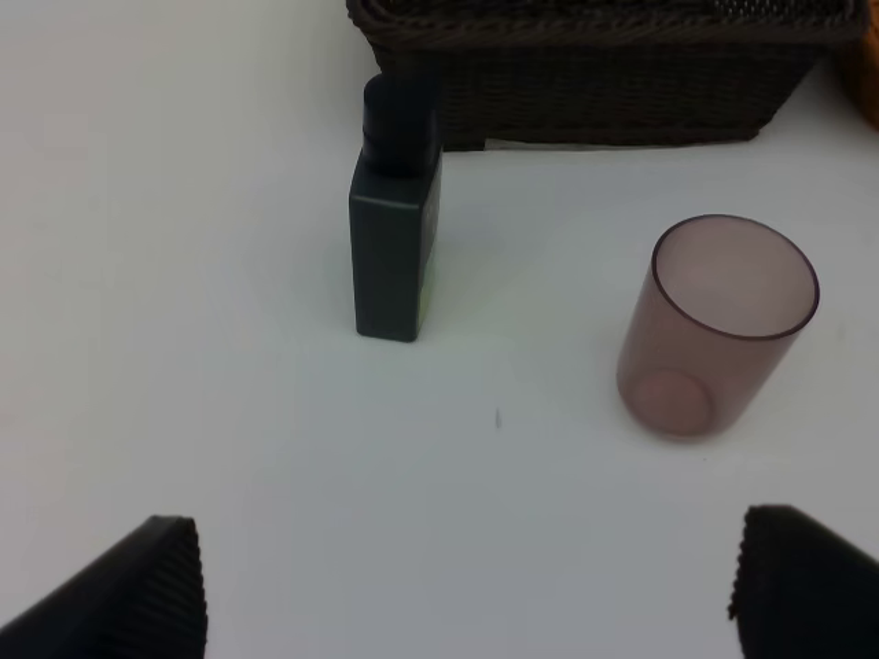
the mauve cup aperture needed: 7 cm
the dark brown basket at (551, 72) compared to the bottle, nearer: the bottle
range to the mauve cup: 40 cm
